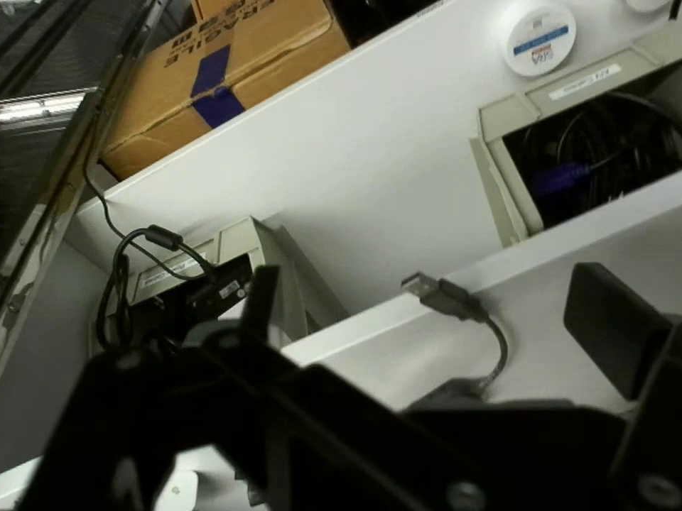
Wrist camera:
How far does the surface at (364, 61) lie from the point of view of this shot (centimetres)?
Estimated at 52.0 centimetres.
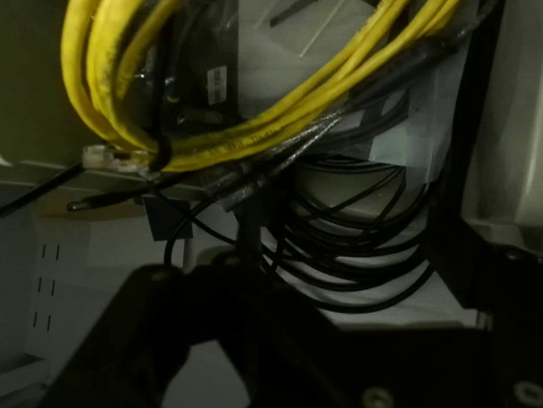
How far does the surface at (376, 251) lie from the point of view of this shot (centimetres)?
Estimated at 28.7 centimetres.
